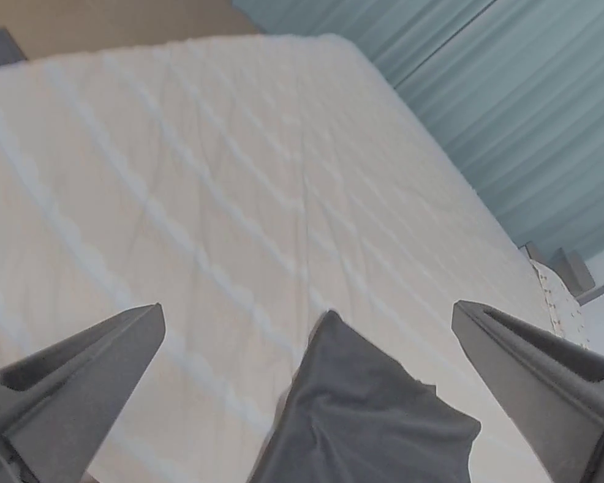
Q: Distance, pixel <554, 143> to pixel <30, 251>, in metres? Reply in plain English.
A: 2.00 m
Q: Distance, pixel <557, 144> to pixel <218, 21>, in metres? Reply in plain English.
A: 1.97 m
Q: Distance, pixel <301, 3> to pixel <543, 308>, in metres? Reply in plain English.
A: 1.95 m
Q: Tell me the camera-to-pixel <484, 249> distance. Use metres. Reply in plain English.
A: Its depth is about 0.98 m.
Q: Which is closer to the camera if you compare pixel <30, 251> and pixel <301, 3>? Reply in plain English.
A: Pixel <30, 251>, I think.
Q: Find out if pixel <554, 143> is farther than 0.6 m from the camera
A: Yes
